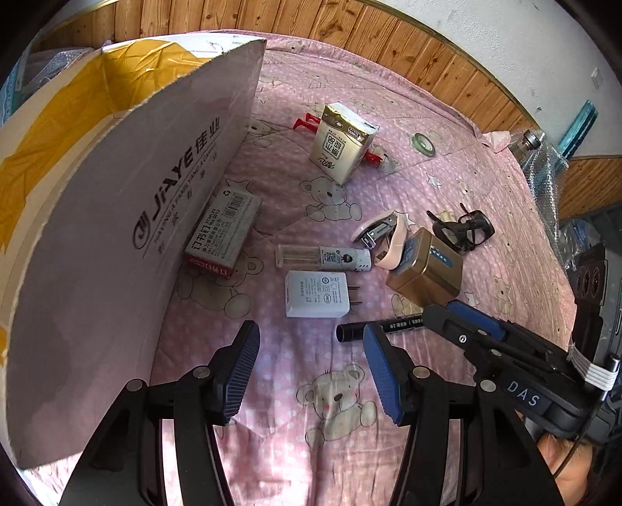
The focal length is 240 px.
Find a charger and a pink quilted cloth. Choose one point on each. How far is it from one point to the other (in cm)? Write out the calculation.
Charger: pixel (311, 294), depth ≈ 16.2 cm
Pink quilted cloth: pixel (311, 436), depth ≈ 13.0 cm
Difference in the image plane ≈ 9.5 cm
Depth difference = 16.2 - 13.0 = 3.2 cm
Total distance = √(difference in the image plane² + depth difference²) = √(9.5² + 3.2²) = 10.0 cm
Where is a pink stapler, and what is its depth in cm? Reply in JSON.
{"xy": [385, 231], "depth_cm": 20.9}
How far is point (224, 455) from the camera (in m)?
0.11
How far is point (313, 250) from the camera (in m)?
0.19
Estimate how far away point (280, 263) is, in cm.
18.4
